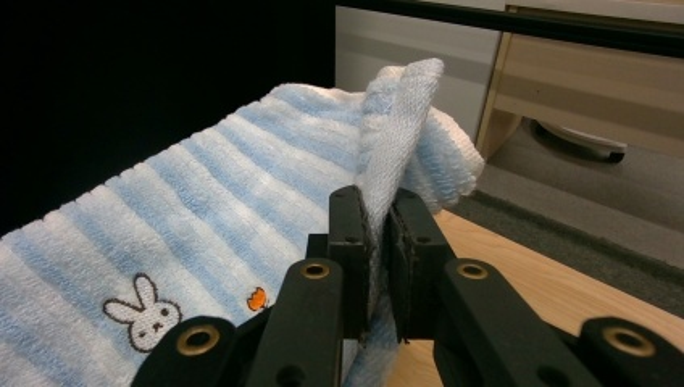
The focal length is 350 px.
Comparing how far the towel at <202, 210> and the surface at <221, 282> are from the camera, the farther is the towel at <202, 210>.
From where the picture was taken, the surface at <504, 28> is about 815 millimeters away.
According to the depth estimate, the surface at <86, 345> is 104 millimeters from the camera.
